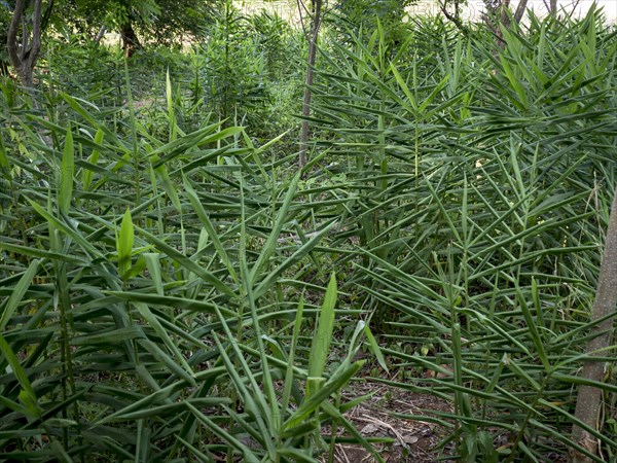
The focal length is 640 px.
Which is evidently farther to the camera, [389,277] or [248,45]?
[248,45]

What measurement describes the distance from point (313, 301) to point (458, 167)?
695 mm

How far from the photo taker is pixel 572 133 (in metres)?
1.76

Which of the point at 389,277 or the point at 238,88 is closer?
the point at 389,277

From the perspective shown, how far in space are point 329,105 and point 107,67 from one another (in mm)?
2829

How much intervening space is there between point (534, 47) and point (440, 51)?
1613mm

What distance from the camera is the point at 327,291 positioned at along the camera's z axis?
0.77m

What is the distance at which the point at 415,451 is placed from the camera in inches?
57.1

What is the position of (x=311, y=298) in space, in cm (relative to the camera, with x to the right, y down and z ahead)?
(1, 24, 228)

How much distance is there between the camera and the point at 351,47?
13.7 ft

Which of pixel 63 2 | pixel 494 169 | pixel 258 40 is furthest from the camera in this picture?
pixel 258 40

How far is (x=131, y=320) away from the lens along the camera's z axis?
1.02 meters

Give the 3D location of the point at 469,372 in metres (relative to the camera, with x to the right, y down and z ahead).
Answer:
(0.28, 0.25, 1.14)

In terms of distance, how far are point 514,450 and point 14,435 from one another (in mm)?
791

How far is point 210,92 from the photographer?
13.3ft

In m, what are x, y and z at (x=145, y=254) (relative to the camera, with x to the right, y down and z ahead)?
(-0.23, 0.03, 0.89)

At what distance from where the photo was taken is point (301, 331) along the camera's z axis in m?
1.74

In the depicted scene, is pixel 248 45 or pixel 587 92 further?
pixel 248 45

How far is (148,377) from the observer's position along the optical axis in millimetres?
991

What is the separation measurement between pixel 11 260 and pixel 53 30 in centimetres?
451

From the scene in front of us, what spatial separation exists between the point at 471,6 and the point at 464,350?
14.3 feet

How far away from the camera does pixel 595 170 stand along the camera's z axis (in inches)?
72.7

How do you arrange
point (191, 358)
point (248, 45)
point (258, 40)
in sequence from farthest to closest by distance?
point (258, 40) → point (248, 45) → point (191, 358)
